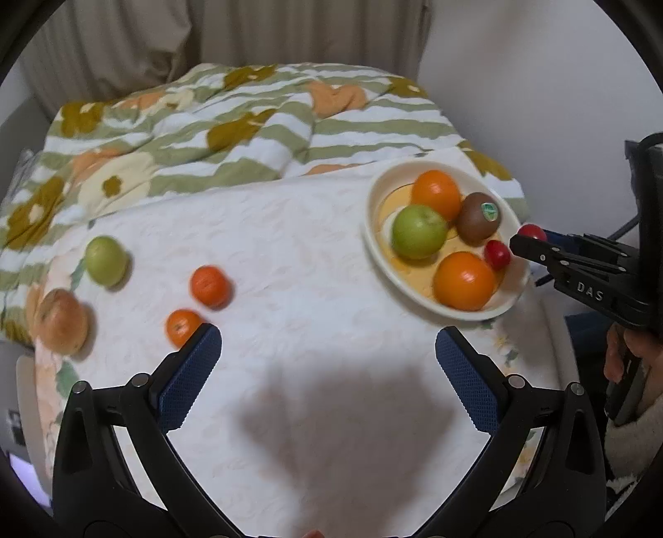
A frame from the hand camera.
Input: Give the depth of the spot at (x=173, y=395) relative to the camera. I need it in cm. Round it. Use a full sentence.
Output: The range from the camera to the spot at (x=173, y=395) is 6 centimetres.
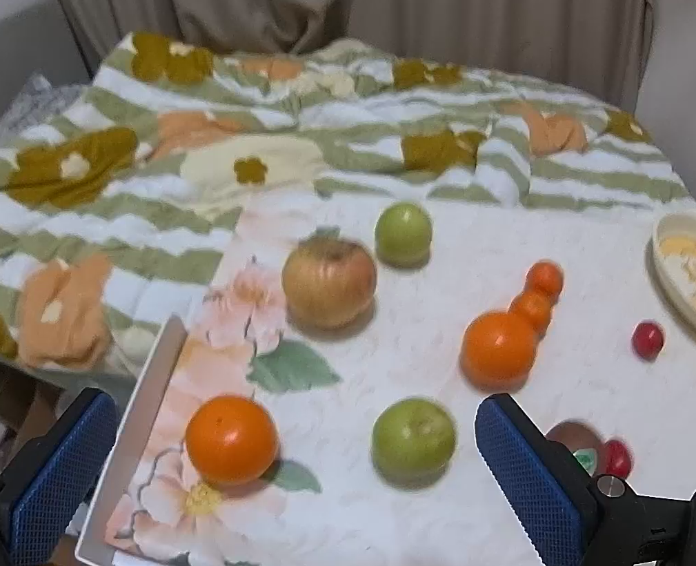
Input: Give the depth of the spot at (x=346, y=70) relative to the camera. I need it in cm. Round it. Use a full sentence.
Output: The range from the camera to the spot at (x=346, y=70) is 113 centimetres.
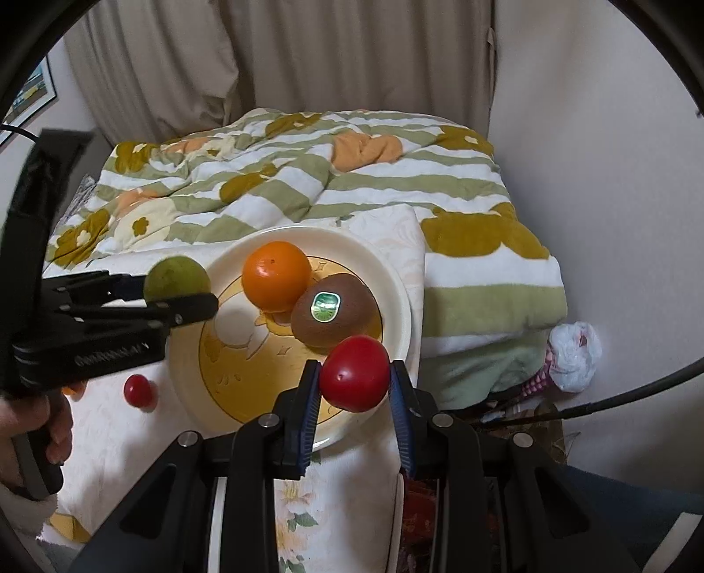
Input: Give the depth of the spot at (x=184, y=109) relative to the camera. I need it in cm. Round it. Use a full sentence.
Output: The range from the camera to the spot at (x=184, y=109) is 94 centimetres.
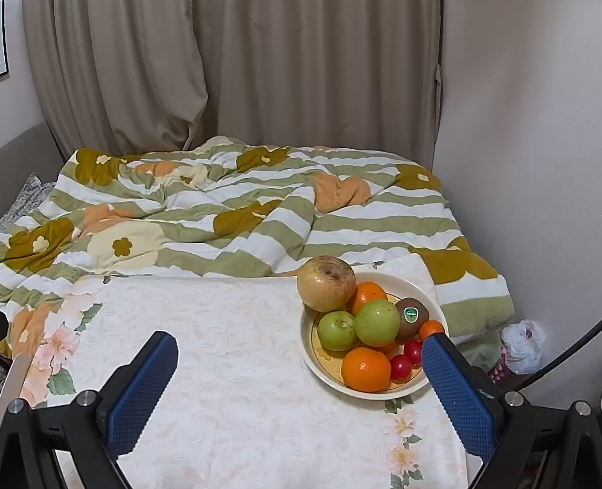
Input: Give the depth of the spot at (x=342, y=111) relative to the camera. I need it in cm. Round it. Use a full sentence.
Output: The range from the camera to the spot at (x=342, y=111) is 134 centimetres.
